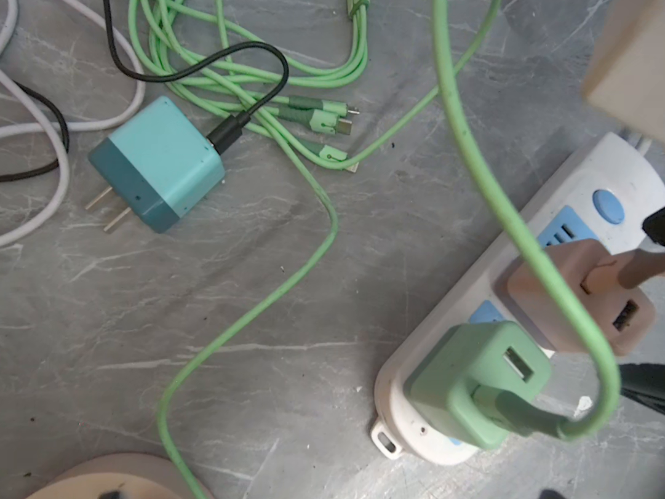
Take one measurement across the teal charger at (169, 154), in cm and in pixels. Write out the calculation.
Actual size: about 4.3 cm
Opposite edges: (122, 197), (197, 130)
Size in the image = sqrt((197 - 122)^2 + (197 - 130)^2) = 101 px
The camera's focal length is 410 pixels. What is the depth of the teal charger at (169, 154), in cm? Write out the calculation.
Distance from the camera = focal length * actual size / size in the image = 410 * 4.3 / 101 = 17.5 cm
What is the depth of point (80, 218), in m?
0.20
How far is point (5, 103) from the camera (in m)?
0.20
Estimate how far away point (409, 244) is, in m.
0.23
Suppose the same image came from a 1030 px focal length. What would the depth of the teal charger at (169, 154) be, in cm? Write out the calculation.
Distance from the camera = focal length * actual size / size in the image = 1030 * 4.3 / 101 = 43.9 cm
